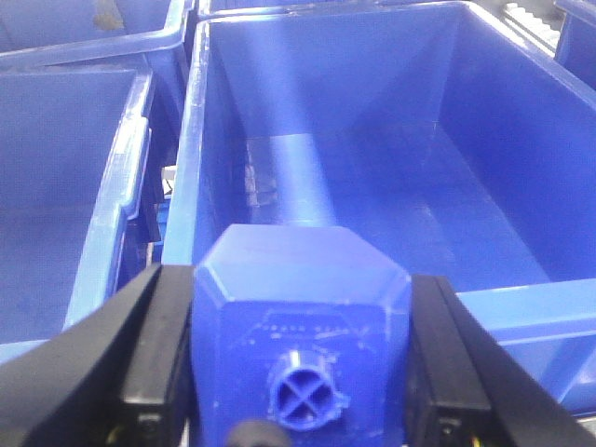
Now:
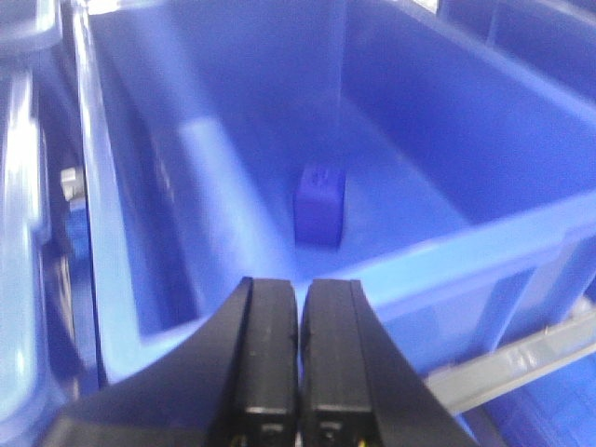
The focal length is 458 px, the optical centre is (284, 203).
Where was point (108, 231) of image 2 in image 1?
[182, 219]
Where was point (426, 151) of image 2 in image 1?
[517, 196]
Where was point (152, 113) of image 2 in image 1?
[251, 118]
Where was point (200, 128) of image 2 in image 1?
[292, 141]
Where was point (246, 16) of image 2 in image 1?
[354, 38]
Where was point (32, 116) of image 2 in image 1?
[145, 108]
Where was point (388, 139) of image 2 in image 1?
[479, 177]
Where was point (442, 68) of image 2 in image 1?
[546, 112]
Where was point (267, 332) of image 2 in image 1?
moved
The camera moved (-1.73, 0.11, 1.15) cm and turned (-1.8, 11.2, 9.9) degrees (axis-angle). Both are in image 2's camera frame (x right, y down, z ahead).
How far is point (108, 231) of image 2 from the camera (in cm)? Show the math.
Match in image 1: (182, 219)
Lens distortion: small
With the camera's turn undone = (182, 219) rotated by (1.8, -11.2, -9.9) degrees = (86, 232)
Parallax in x = 86 - 108 = -22 px
Pixels from centre = 86 - 284 = -198 px
Depth = (focal length · move right - pixels from centre · move ahead) / parallax = (458 · (-1.73) - (-198) · 1.15) / (-22) = (-792.34 - (-227.7)) / (-22) = -564.64 / (-22) = 25.7 cm
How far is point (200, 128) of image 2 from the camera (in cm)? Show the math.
Match in image 1: (292, 141)
Lens distortion: small
With the camera's turn undone = (292, 141) rotated by (1.8, -11.2, -9.9) degrees = (189, 132)
Parallax in x = 189 - 200 = -11 px
Pixels from centre = 189 - 284 = -95 px
Depth = (focal length · move right - pixels from centre · move ahead) / parallax = (458 · (-1.73) - (-95) · 1.15) / (-11) = (-792.34 - (-109.25)) / (-11) = -683.09 / (-11) = 62.1 cm
